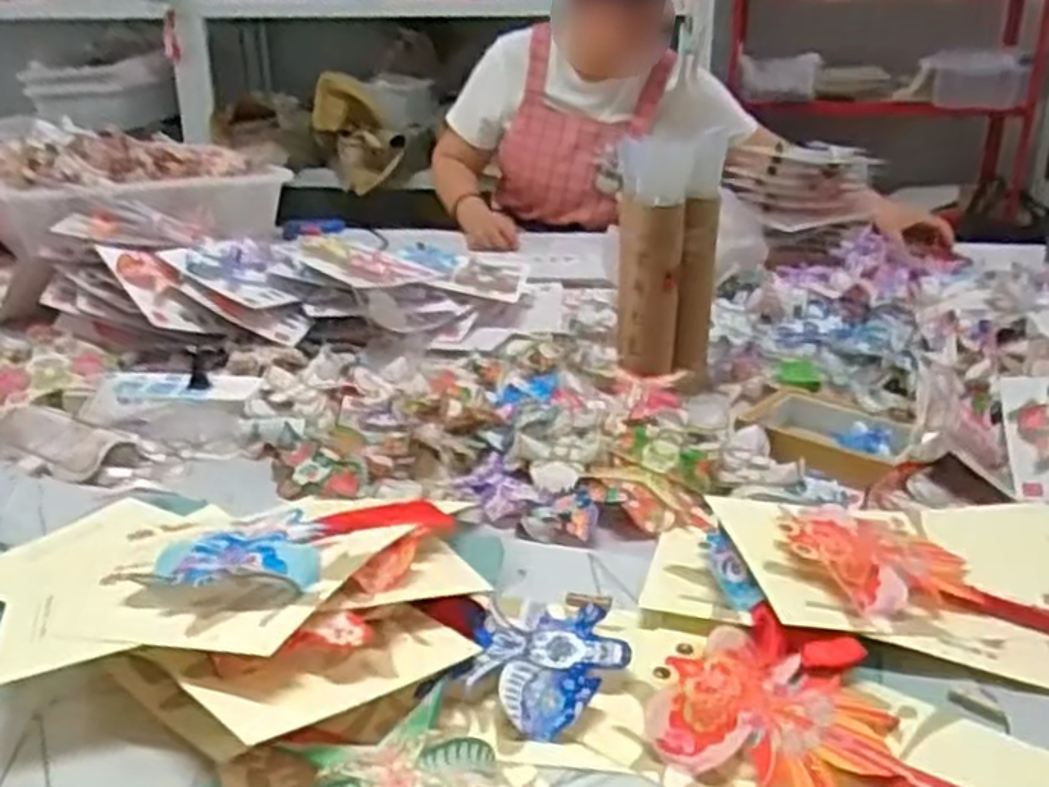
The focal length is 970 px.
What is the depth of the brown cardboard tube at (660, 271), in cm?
109.4
